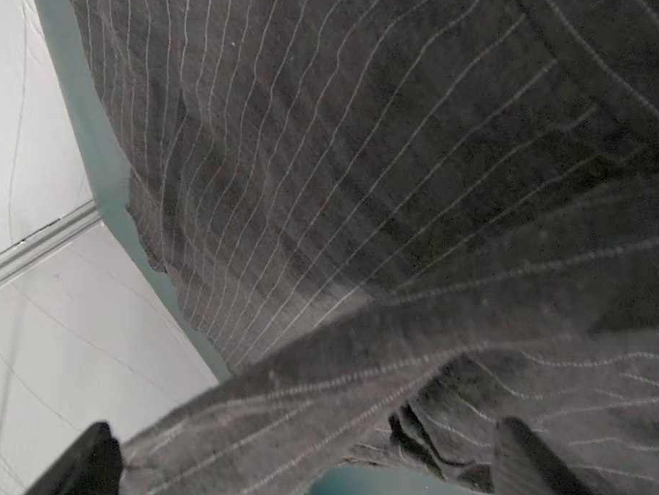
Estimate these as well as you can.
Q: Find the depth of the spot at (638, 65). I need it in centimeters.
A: 10.0
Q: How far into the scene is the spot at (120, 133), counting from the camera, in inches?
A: 13.2
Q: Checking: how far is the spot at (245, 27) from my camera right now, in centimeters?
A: 18.7
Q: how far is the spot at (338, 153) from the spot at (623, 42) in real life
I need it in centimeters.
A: 10.5
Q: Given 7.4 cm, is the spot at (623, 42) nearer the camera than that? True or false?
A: False.
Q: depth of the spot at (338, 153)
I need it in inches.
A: 7.4
